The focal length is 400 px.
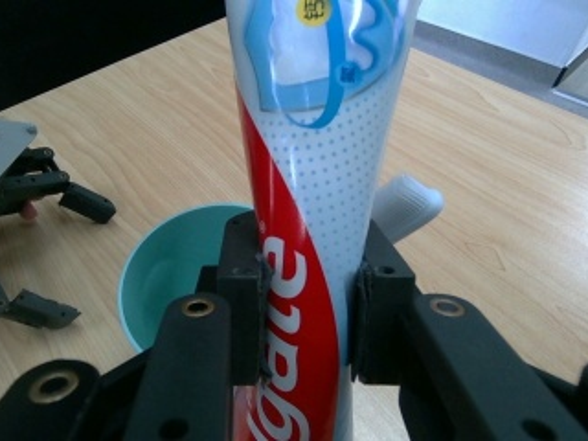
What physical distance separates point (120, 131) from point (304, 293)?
385 mm

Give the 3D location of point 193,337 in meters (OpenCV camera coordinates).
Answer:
(-0.016, 0.019, 0.062)

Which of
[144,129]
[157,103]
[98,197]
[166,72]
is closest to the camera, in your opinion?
[98,197]

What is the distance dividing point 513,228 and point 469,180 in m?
0.055

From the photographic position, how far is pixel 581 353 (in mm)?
257

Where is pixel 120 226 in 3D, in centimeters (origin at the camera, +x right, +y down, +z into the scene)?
(-14.5, 0.5, 32.2)

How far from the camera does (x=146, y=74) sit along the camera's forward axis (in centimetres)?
46.9

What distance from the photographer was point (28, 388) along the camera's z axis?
0.053 metres

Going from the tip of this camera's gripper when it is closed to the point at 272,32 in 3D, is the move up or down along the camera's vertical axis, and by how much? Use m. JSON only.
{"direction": "up", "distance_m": 0.041}

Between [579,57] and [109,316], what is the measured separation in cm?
178.7

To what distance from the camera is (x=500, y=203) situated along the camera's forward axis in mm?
334

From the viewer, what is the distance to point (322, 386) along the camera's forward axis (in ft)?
0.275

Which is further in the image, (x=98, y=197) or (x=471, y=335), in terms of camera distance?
(x=98, y=197)

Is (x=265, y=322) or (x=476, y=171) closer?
(x=265, y=322)

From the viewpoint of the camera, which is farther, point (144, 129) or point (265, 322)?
point (144, 129)

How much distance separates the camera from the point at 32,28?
100.1cm

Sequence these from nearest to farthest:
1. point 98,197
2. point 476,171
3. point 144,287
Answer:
point 144,287 < point 98,197 < point 476,171

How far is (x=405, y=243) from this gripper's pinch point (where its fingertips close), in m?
0.214

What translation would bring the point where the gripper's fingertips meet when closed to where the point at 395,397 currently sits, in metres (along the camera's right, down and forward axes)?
(0.060, 0.096, 0.127)

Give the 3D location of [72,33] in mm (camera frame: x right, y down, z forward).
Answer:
(-623, -526, 1068)

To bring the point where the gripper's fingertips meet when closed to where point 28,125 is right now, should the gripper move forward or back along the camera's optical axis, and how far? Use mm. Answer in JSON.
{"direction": "forward", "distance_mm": 113}

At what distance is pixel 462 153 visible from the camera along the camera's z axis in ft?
1.218

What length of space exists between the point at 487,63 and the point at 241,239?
1.783m

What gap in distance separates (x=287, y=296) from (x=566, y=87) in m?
1.757

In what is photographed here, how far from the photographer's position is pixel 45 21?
1007mm

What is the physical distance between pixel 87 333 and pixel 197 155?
0.188 m

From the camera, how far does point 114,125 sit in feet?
1.334
